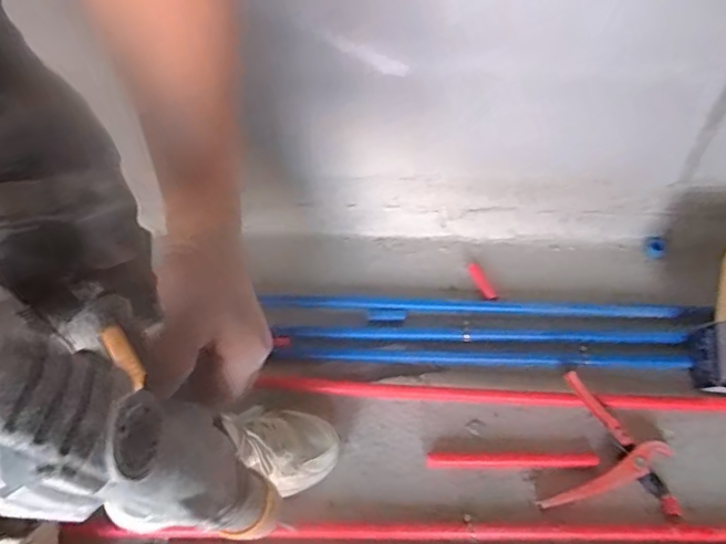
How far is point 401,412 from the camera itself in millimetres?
926

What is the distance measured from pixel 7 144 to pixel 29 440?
0.815 feet

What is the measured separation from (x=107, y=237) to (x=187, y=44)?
0.650 ft

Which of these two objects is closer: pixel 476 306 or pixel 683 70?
pixel 683 70

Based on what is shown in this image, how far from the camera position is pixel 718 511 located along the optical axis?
826mm

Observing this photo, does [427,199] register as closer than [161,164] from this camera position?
No

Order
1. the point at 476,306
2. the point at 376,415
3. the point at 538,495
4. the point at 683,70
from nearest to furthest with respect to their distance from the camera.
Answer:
the point at 683,70 < the point at 538,495 < the point at 376,415 < the point at 476,306

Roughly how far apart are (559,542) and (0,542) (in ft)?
2.193

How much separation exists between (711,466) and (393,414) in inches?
18.26

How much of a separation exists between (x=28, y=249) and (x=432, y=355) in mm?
630

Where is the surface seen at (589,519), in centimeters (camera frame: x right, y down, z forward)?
(30.5, 33.3, 81.9)

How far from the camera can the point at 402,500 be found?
0.842 metres

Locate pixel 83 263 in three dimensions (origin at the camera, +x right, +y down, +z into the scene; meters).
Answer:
(-0.224, -0.006, 0.522)

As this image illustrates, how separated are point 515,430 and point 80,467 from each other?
0.707m

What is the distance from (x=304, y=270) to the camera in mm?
1119

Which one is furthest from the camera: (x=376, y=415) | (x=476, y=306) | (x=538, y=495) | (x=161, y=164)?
(x=476, y=306)

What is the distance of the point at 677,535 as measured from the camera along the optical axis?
809mm

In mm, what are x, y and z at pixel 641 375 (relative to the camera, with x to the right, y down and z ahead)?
(427, 159, 936)

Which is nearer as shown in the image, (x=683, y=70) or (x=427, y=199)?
(x=683, y=70)

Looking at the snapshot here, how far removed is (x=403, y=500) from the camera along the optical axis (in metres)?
0.842

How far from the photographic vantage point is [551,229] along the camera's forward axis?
3.537 ft

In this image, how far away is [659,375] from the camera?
3.061 feet

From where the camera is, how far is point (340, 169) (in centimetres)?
97.2
